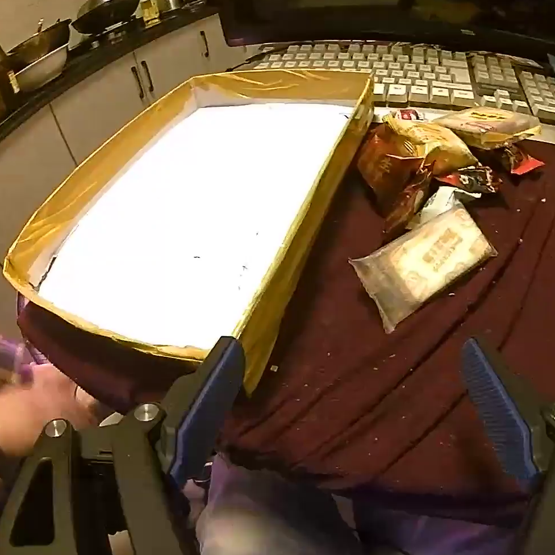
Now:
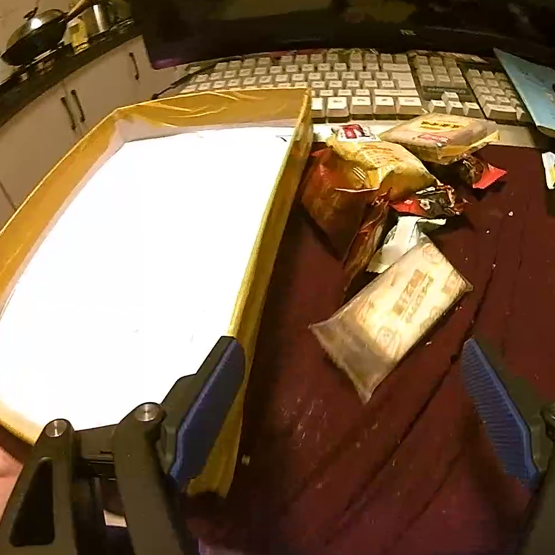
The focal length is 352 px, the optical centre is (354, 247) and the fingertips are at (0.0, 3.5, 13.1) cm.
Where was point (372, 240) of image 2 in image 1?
[413, 201]
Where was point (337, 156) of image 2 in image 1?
[391, 131]
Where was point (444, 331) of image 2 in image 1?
[466, 286]
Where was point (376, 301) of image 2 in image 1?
[410, 249]
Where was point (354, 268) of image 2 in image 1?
[395, 220]
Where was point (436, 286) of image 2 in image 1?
[464, 245]
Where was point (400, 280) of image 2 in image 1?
[432, 235]
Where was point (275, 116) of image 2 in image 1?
[339, 95]
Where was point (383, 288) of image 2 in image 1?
[416, 239]
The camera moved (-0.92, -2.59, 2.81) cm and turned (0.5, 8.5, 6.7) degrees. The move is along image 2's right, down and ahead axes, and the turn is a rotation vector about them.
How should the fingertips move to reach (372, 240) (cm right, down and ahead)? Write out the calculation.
Same point in image 1: (413, 201)
Lens distortion: small
With the camera's turn undone = (413, 201) rotated by (-0.5, -8.5, -6.7) degrees = (355, 201)
Parallax in y = 201 - 240 = -39 px
Pixels from centre = 201 - 247 = -46 px
Depth = (focal length * move down - pixels from centre * move ahead) / parallax = (352 * (-2.59) - (-46) * 2.81) / (-39) = (-911.68 - (-129.26)) / (-39) = -782.42 / (-39) = 20.1 cm
Right of the camera = (x - centre x) * depth / focal length = (372 - 354) * 20.1 / 352 = 1.0 cm
Down from the camera = (y - centre y) * depth / focal length = (240 - 247) * 20.1 / 352 = -0.4 cm
From the fingertips = (right, down, depth) - fingertips = (1.0, -0.4, 20.1) - (0.0, 3.5, 13.1) = (1.0, -3.9, 7.0) cm
Would closing now pinch that exact spot? no
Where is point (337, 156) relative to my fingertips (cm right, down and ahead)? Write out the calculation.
Same point in image 1: (391, 131)
Lens distortion: too large to triangulate
Depth by eye ≈ 23.5 cm
Right of the camera = (x - centre x) * depth / focal length = (337 - 354) * 23.5 / 352 = -1.1 cm
Down from the camera = (y - centre y) * depth / focal length = (156 - 247) * 23.5 / 352 = -6.1 cm
From the fingertips = (right, down, depth) - fingertips = (-1.1, -6.1, 23.5) - (0.0, 3.5, 13.1) = (-1.1, -9.6, 10.4) cm
Would closing now pinch that exact spot? no
